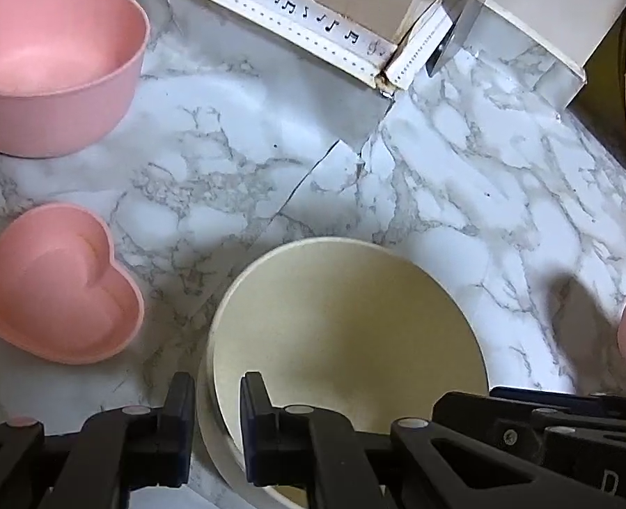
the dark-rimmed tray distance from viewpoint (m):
Not in the image
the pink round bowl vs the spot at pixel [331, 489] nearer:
spot at pixel [331, 489]
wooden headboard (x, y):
Can't see any wooden headboard
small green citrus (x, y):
Not visible
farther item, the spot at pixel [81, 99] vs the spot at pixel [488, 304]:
spot at pixel [488, 304]
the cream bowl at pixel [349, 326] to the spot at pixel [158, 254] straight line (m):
0.099
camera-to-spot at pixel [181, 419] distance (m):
0.109
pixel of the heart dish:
[60, 284]
